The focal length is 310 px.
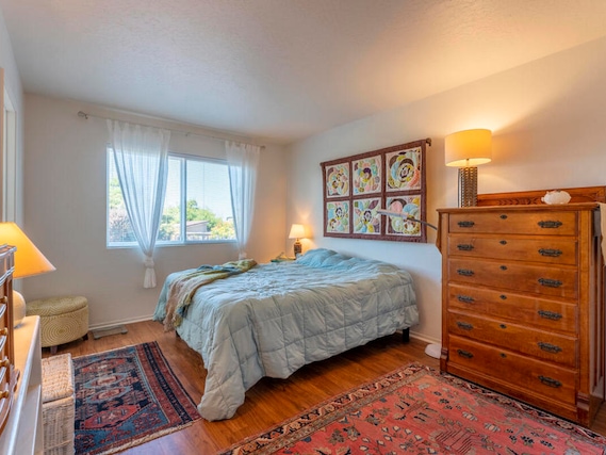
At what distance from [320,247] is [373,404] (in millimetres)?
2556

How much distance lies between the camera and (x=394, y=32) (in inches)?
82.5

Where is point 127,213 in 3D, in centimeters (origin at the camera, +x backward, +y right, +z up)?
(-353, -209, 16)

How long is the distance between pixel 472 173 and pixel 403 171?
0.84m

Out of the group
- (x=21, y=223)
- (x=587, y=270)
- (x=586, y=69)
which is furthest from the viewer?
(x=21, y=223)

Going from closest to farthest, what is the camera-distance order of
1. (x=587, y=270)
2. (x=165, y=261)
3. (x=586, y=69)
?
1. (x=587, y=270)
2. (x=586, y=69)
3. (x=165, y=261)

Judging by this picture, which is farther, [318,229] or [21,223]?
[318,229]

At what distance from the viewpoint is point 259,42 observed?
85.3 inches

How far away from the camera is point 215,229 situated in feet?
14.1

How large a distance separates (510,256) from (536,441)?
1.08 metres

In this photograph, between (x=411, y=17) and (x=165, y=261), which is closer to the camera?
(x=411, y=17)

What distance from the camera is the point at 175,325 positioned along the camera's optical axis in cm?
251

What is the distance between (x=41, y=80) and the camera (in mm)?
2688

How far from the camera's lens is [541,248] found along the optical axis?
2.04 m

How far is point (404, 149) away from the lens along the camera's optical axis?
333cm

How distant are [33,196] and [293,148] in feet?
11.0

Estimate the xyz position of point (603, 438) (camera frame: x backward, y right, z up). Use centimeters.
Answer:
(-178, 167, -117)

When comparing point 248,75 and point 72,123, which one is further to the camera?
point 72,123

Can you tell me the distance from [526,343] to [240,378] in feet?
6.20

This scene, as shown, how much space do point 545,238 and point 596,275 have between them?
429mm

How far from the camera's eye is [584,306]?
189 cm

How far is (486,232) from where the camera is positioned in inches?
89.7

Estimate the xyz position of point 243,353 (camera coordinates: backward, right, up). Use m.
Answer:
(-1.97, -0.39, -0.82)
